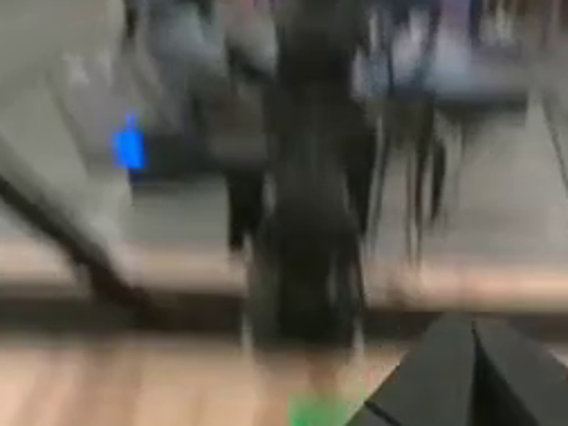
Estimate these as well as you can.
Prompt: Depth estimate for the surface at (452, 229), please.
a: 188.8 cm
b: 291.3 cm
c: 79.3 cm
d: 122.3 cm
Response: b

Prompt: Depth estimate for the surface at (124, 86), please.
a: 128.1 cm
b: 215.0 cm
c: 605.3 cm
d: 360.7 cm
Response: a

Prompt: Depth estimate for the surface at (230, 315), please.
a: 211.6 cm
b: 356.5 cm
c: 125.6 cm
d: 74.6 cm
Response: d

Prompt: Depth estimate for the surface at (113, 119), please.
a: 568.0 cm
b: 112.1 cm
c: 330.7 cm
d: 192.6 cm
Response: b

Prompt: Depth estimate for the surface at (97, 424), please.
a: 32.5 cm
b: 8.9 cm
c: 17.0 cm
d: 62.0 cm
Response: d

